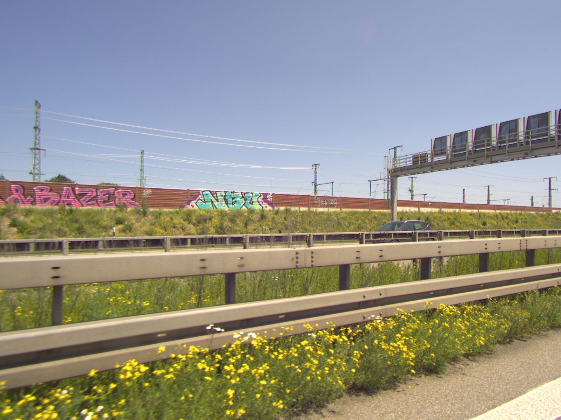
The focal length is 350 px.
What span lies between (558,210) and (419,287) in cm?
8468

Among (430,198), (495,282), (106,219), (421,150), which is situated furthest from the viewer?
(430,198)

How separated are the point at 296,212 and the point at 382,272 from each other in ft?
115

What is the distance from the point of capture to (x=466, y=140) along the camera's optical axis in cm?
2811

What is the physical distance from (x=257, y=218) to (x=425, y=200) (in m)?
30.6

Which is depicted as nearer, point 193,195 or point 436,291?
point 436,291

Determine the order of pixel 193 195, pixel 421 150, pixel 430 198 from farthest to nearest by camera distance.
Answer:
pixel 430 198 > pixel 193 195 > pixel 421 150

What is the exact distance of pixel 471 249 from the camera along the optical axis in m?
4.62

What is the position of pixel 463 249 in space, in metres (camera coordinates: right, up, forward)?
(2.42, -0.51, 4.53)

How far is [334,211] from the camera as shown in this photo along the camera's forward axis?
142ft

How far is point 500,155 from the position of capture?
24773mm

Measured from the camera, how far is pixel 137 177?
65370 millimetres

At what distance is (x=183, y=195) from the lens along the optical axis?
119 feet

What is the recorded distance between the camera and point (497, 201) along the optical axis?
207 feet

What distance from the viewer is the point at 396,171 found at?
33.5m

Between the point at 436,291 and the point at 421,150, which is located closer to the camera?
the point at 436,291

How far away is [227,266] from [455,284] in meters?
2.94

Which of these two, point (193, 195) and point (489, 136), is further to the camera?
point (193, 195)

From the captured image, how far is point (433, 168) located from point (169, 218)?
24337 mm

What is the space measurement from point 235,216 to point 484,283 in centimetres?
3247

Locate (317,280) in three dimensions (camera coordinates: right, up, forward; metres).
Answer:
(0.56, -1.02, 5.18)

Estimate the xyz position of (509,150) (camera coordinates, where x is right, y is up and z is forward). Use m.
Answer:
(16.28, 4.06, 24.21)

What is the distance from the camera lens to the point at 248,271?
3.24 metres
